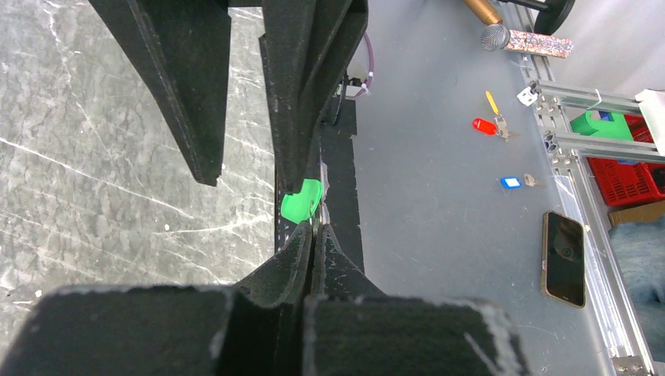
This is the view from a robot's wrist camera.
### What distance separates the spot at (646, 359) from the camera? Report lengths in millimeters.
~528 millimeters

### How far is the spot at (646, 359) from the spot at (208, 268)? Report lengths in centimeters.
~67.6 centimeters

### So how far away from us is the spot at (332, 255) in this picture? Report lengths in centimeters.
~10.4 centimeters

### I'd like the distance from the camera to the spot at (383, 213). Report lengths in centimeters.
~49.8 centimeters

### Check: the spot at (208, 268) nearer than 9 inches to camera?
No

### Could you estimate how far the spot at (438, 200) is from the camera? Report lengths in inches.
~20.9 inches

